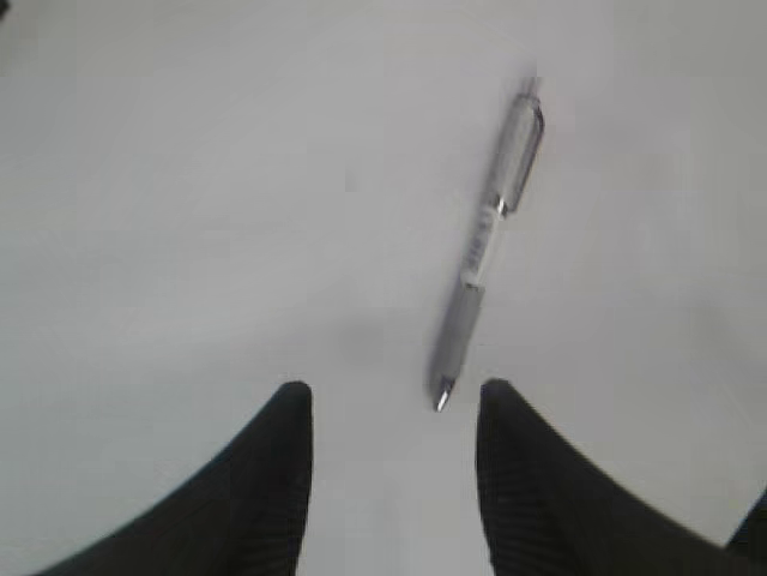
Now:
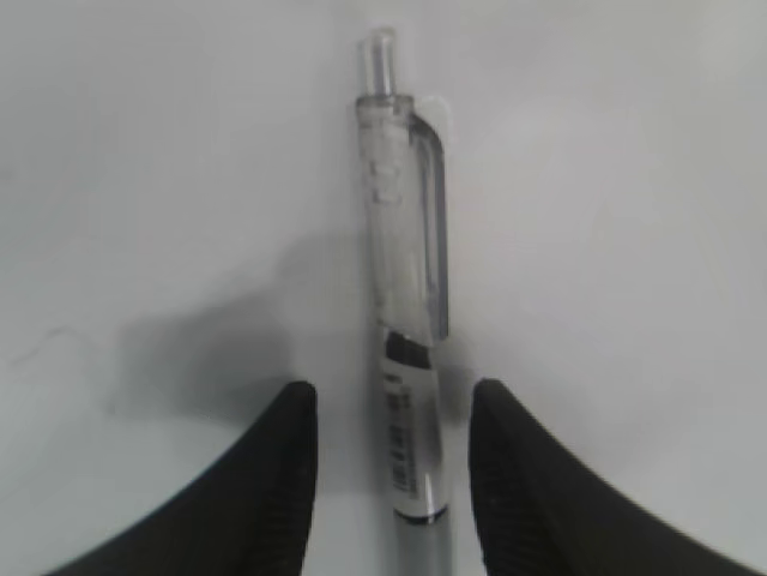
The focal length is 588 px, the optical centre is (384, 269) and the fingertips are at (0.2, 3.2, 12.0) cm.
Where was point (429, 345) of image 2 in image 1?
[509, 206]
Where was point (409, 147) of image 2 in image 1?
[531, 118]
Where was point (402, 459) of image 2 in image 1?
[476, 255]
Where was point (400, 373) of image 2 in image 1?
[492, 212]
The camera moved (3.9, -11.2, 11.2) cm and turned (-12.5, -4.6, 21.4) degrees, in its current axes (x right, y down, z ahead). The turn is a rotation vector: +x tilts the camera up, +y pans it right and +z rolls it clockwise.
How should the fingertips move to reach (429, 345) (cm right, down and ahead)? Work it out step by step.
Same point in image 1: (509, 206)
Lens distortion: small
Corrected for the turn = (509, 206) rotated by (12.5, 4.6, -21.4) degrees = (508, 16)
Disparity in y = 16 - 345 = -329 px
Pixels from centre = 16 - 269 = -253 px
Depth = (focal length × move down - pixels from centre × move ahead) / disparity = (588 × (-11.2) - (-253) × 11.2) / (-329) = (-6585.6 - (-2833.6)) / (-329) = -3752 / (-329) = 11.4 cm
Right of the camera = (x - centre x) × depth / focal length = (429 - 384) × 11.4 / 588 = 0.9 cm
Down from the camera = (y - centre y) × depth / focal length = (345 - 269) × 11.4 / 588 = 1.5 cm
From the fingertips = (right, down, depth) - fingertips = (0.9, 1.5, 11.4) - (0.2, 3.2, 12.0) = (0.7, -1.7, -0.6) cm
Would the fingertips close on that exact spot? no
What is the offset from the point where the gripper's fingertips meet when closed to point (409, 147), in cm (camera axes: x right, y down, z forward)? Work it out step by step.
Same point in image 1: (531, 118)
Lens distortion: small
Corrected for the turn = (531, 118) rotated by (12.5, 4.6, -21.4) degrees = (499, -91)
Disparity in y = -91 - 147 = -238 px
Pixels from centre = -91 - 269 = -360 px
Depth = (focal length × move down - pixels from centre × move ahead) / disparity = (588 × (-11.2) - (-360) × 11.2) / (-238) = (-6585.6 - (-4032)) / (-238) = -2553.6 / (-238) = 10.7 cm
Right of the camera = (x - centre x) × depth / focal length = (409 - 384) × 10.7 / 588 = 0.5 cm
Down from the camera = (y - centre y) × depth / focal length = (147 - 269) × 10.7 / 588 = -2.2 cm
From the fingertips = (right, down, depth) - fingertips = (0.5, -2.2, 10.7) - (0.2, 3.2, 12.0) = (0.3, -5.4, -1.3) cm
Would the fingertips close on that exact spot? no
